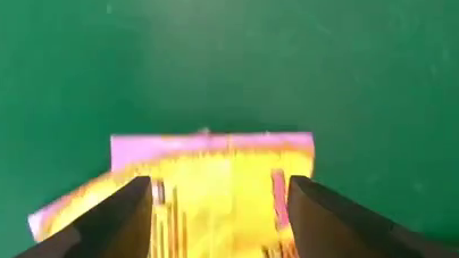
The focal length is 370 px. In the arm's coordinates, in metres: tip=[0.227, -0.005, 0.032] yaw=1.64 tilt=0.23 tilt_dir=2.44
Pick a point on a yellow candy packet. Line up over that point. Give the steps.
Yellow candy packet: at (206, 221)
Spot straight below the gripper: (206, 168)
Gap right in the image ≈ 0.001 m
Gap up in the image ≈ -0.021 m
Image right, in the arm's axes = (cos(yaw), sin(yaw)) = (cos(1.64), sin(1.64)) = (-0.069, 0.998)
Image up, in the arm's axes = (-sin(yaw), cos(yaw)) = (-0.998, -0.069)
Move = gap right × image right + gap up × image up = 0.001 × (-0.069, 0.998) + (-0.021) × (-0.998, -0.069) = (0.021, 0.002) m
Goal = tip + move = (0.227, -0.005) + (0.021, 0.002) = (0.248, -0.003) m
Length of the move = √(0.021² + 0.002²) = 0.021 m
Lined up before moving (within 0.02 m)? 0.021 ≥ 0.02, so no
